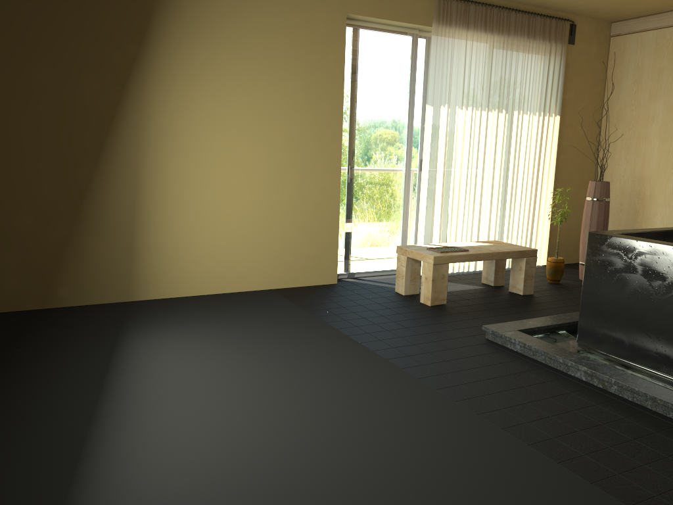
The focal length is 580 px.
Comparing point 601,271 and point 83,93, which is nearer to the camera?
point 601,271

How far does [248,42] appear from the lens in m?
4.53

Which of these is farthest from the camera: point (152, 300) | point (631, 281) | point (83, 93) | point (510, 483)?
point (152, 300)

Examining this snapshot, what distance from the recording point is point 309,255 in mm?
5068

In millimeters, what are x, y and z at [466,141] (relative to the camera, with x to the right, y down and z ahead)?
(1256, -985, 5637)

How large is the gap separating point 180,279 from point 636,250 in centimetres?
319

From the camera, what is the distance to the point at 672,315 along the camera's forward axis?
10.2 feet

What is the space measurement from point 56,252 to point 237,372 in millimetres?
1883

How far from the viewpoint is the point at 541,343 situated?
3.50 metres

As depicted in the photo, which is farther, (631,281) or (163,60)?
(163,60)

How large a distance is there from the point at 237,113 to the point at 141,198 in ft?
3.24

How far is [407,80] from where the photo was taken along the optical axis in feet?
17.9

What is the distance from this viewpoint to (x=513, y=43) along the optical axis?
5703 millimetres

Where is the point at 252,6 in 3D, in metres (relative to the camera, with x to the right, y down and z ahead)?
(-0.65, -1.83, 4.49)

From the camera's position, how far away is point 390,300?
186 inches

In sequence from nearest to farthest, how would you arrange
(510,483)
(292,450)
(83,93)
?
(510,483)
(292,450)
(83,93)

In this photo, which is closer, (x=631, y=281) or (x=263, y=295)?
(x=631, y=281)

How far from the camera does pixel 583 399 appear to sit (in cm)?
291

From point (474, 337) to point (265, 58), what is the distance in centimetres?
266

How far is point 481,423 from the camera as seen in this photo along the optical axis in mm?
2615

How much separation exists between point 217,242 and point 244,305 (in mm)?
589

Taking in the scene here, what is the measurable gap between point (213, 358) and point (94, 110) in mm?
2033

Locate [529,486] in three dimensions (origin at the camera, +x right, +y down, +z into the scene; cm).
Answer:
(70, 89, 212)
